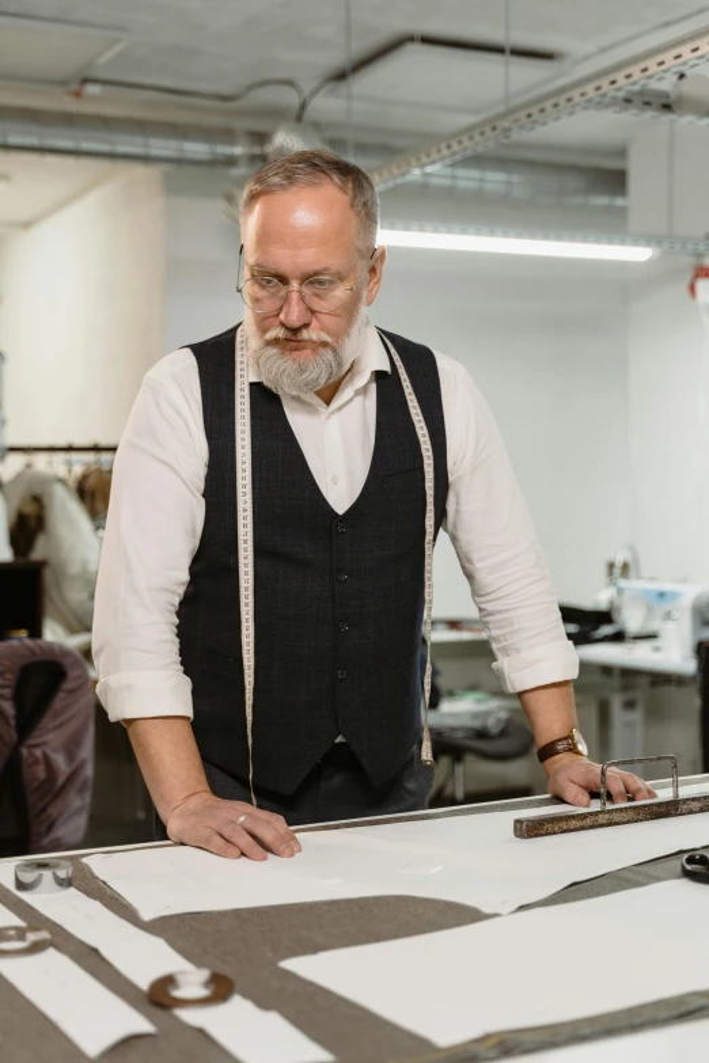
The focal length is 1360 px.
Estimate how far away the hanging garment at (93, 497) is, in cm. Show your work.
Edge pixels: (103, 467), (95, 529)
Real size ≈ 26.6 cm
Size in the image = √((103 - 95)² + (529 - 467)²) = 63 px
Depth = focal length · real size / size in the image = 1360 · 26.6 / 63 = 574.2 cm
